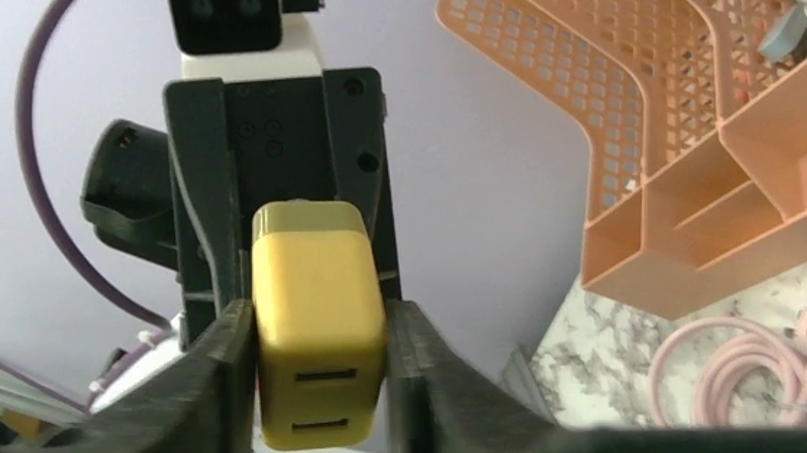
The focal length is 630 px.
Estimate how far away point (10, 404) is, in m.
0.824
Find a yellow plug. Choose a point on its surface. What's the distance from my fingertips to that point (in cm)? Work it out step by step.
Where the fingertips would meet: at (327, 310), depth ≈ 14.9 cm
Yellow plug: at (319, 311), depth ≈ 12.6 cm
Ahead = object depth - fingertip depth = 12.6 - 14.9 = -2.3 cm
Right of the fingertips ≈ -0.1 cm
Down from the fingertips ≈ -0.2 cm
Straight-line distance = sqrt(ahead^2 + right^2 + down^2) = sqrt((-2.3)^2 + (-0.1)^2 + (-0.2)^2) = 2.3 cm
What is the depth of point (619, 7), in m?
0.588
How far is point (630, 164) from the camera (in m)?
0.607
